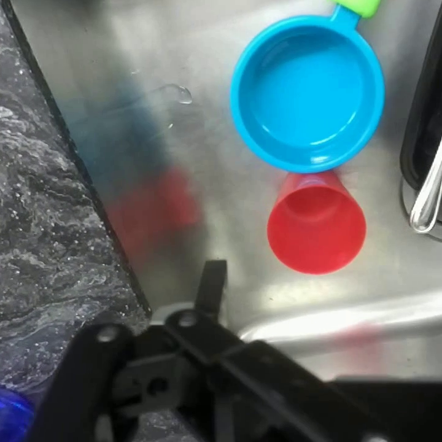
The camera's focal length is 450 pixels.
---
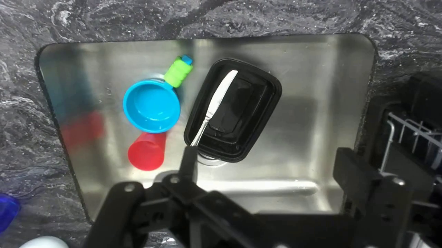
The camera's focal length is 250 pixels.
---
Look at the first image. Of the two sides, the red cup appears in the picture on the right.
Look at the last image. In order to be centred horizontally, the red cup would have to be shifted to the right.
